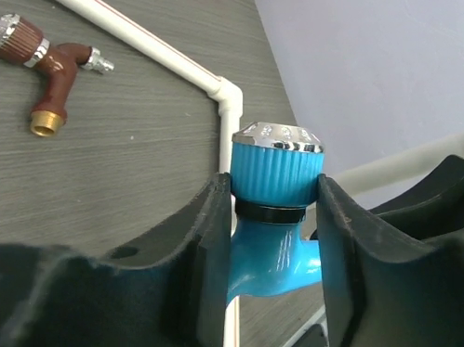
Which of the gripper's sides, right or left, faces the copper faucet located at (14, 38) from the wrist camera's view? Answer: left
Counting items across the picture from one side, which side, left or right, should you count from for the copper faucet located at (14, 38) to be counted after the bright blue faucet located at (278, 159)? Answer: right
